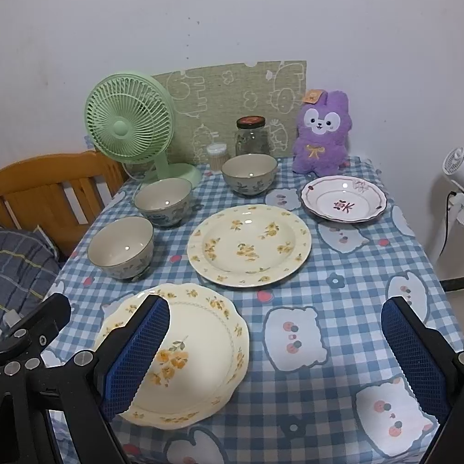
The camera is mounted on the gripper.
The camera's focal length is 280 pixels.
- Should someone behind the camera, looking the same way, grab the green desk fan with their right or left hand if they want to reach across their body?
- right
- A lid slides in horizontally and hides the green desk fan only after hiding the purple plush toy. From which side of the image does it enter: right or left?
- right
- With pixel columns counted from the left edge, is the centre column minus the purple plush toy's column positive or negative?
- negative
